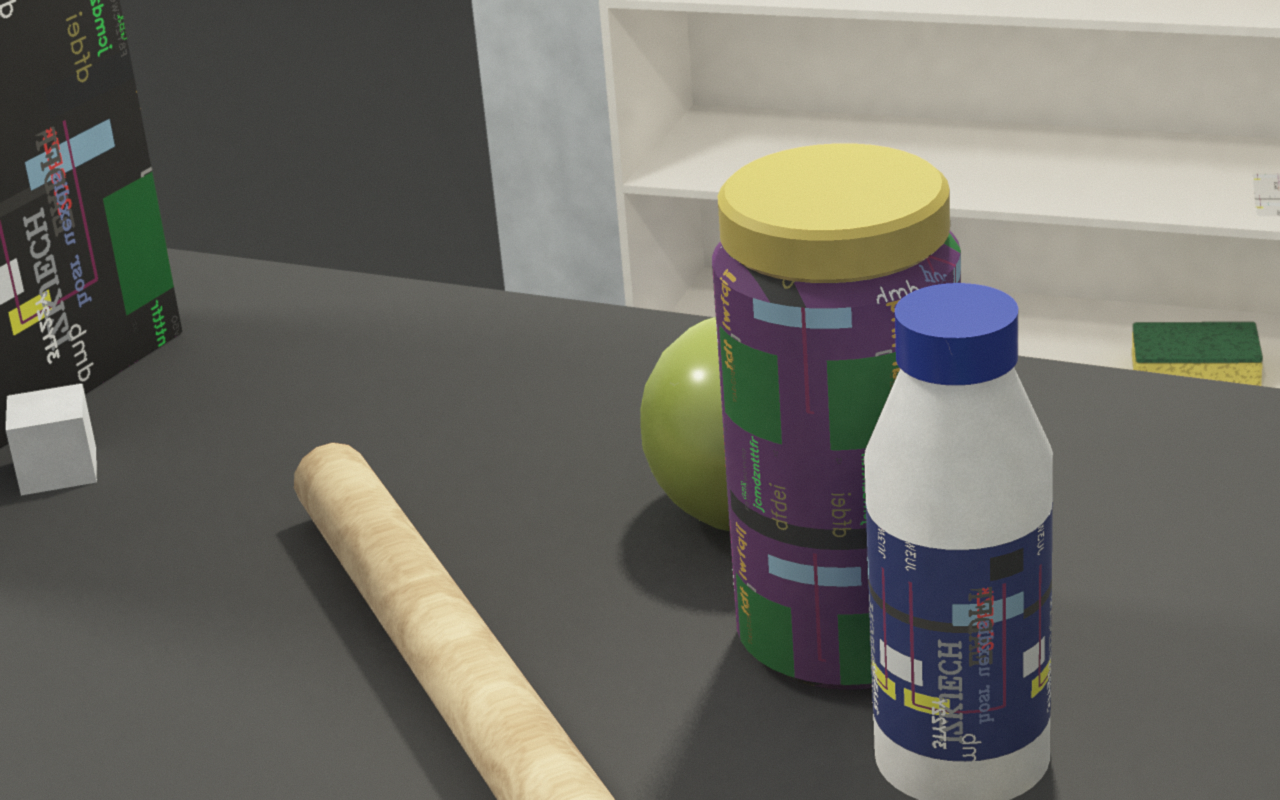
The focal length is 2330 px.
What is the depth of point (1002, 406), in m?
0.568
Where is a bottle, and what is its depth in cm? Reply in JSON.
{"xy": [960, 555], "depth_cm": 57.6}
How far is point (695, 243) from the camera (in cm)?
224.5
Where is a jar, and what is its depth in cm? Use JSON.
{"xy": [814, 382], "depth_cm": 61.0}
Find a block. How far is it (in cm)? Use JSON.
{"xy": [51, 439], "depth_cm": 79.1}
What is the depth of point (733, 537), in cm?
66.2
